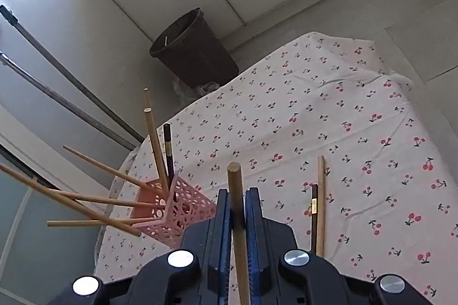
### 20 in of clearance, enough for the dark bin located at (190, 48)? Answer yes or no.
yes

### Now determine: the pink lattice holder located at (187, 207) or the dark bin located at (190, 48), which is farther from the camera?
The dark bin, by depth.

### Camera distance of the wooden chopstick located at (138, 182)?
Approximately 16.2 in.

